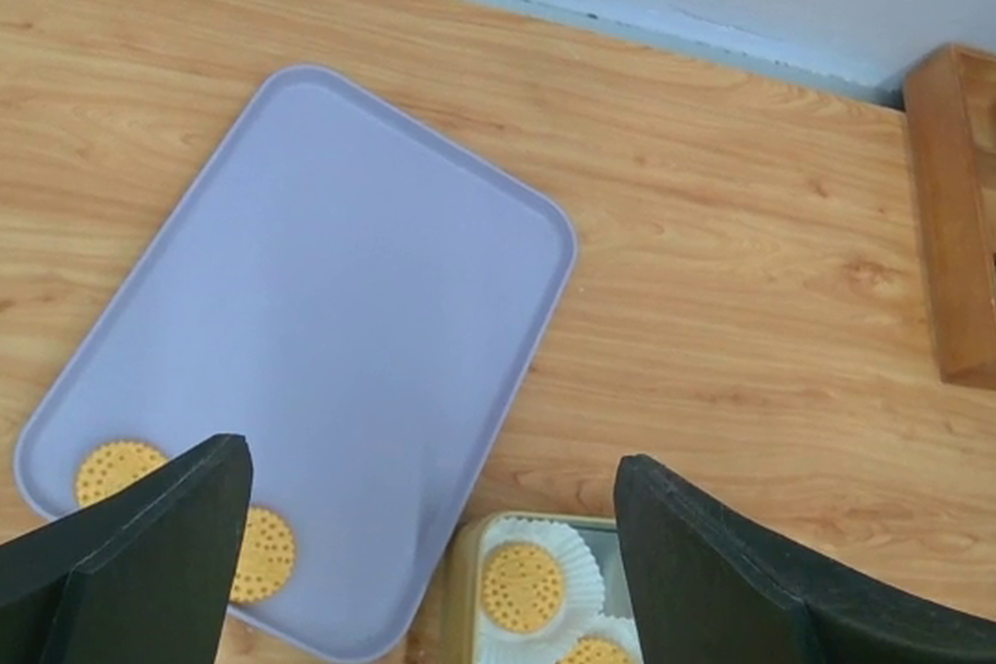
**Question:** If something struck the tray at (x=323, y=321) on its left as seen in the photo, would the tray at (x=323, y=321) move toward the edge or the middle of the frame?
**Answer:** the middle

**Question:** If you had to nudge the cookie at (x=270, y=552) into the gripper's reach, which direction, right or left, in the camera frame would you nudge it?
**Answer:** right

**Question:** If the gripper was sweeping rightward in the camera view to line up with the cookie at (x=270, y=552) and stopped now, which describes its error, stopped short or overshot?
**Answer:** overshot

